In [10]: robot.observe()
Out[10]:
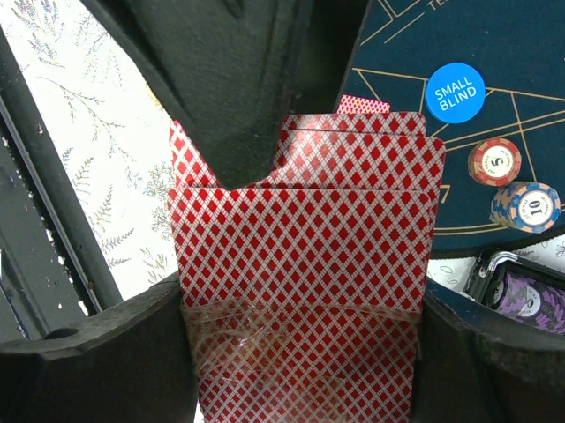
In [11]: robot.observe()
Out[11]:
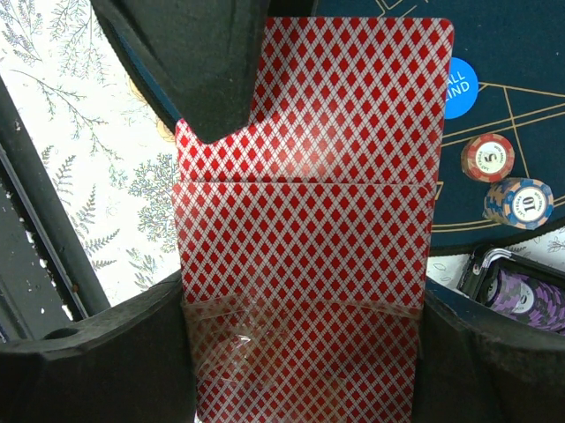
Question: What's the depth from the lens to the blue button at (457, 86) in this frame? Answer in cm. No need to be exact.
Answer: 31 cm.

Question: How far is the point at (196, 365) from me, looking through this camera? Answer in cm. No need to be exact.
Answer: 11 cm.

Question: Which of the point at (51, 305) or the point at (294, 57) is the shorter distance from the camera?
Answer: The point at (294, 57).

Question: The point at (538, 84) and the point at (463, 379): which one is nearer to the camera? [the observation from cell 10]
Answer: The point at (463, 379).

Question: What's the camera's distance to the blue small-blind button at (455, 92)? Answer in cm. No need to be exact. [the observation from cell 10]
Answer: 32 cm.

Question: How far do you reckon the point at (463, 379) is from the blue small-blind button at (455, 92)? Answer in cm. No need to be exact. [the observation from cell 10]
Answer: 30 cm.

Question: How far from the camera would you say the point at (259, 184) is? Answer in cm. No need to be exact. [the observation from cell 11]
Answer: 9 cm.

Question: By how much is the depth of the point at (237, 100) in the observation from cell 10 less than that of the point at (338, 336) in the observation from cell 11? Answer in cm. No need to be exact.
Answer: 3 cm.

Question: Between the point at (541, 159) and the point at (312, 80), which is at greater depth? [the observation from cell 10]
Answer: The point at (541, 159).

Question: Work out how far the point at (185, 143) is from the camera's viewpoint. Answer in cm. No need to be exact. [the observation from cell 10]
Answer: 10 cm.

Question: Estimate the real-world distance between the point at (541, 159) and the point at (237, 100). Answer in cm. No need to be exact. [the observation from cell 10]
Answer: 34 cm.

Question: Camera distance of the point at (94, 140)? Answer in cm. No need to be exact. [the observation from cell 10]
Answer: 34 cm.

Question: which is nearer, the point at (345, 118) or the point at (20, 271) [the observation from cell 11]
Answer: The point at (345, 118).

